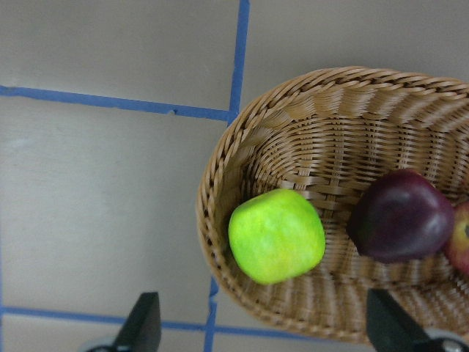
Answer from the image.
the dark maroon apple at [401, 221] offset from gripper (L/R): right: 12.6 centimeters
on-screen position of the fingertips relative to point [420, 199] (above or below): below
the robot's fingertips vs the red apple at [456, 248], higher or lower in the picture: lower
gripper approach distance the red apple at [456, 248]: 14.1 centimeters
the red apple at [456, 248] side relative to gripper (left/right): right
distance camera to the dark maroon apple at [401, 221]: 28.6 centimeters
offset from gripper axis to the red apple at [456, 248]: right: 18.5 centimeters and down: 2.3 centimeters
